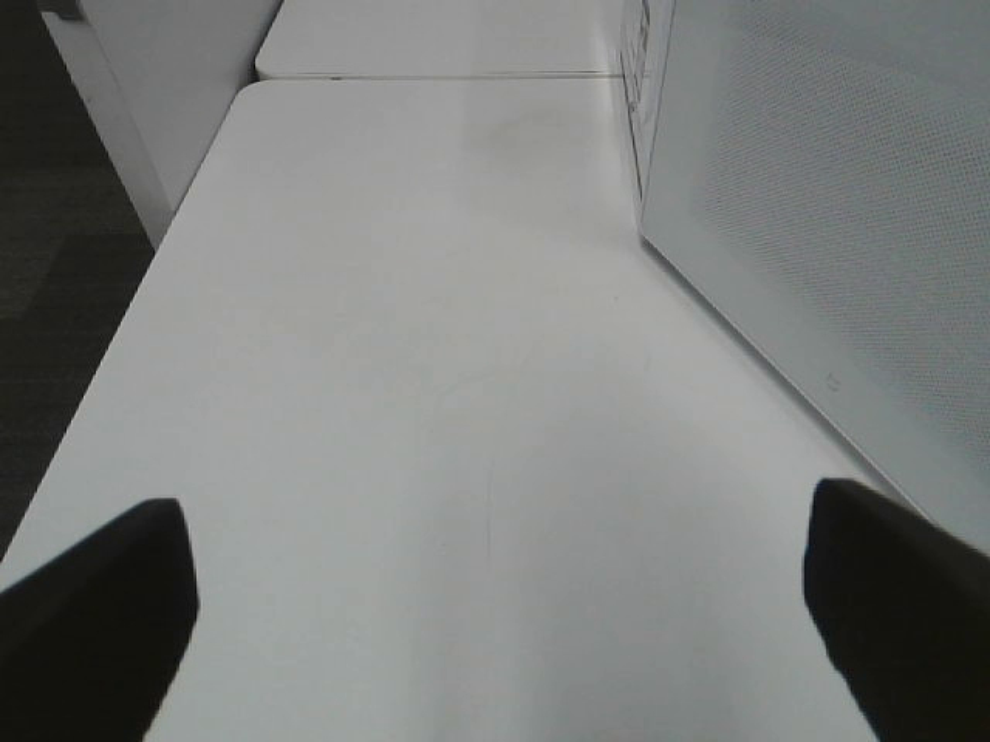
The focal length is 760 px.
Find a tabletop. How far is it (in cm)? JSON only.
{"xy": [466, 388], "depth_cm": 45.9}
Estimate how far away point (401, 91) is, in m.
0.695
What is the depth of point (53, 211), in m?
1.765
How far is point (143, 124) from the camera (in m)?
0.541
